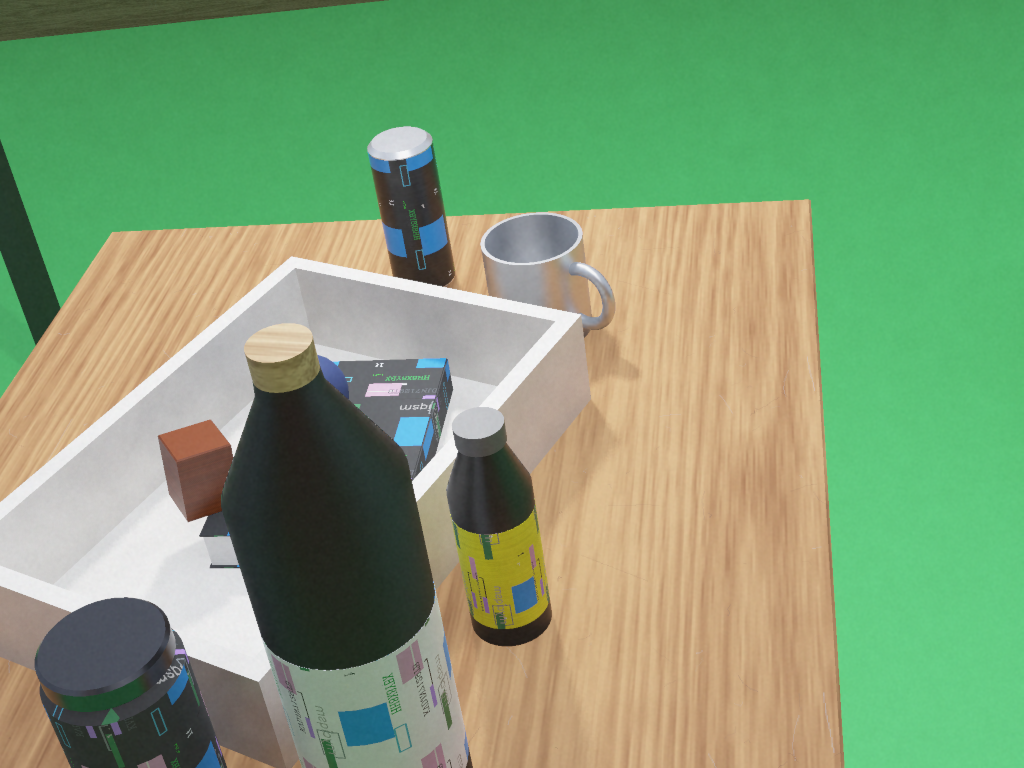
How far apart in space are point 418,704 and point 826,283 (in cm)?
226.6

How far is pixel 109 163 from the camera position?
372.2cm

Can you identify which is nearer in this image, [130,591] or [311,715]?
[311,715]

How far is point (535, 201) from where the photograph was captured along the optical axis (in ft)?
10.784

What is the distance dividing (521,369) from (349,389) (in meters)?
0.151

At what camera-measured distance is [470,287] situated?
4.143 feet

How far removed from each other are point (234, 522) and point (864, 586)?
1.680 metres

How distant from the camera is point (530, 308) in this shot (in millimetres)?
1085

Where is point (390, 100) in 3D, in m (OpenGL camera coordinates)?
(-0.309, 0.720, -3.816)

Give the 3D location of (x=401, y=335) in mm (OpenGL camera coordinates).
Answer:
(-85, 37, -1158)

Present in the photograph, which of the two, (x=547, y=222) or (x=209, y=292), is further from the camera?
(x=209, y=292)

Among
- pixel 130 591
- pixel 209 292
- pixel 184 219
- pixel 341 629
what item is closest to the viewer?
pixel 341 629

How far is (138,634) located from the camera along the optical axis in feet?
2.488

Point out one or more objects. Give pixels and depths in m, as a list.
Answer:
- block [196,468]: 0.981 m
- can [411,205]: 1.208 m

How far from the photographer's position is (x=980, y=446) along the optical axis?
2.431 metres

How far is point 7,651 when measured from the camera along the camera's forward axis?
3.138 feet

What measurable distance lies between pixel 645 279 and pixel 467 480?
431 mm

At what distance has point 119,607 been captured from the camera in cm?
77.7
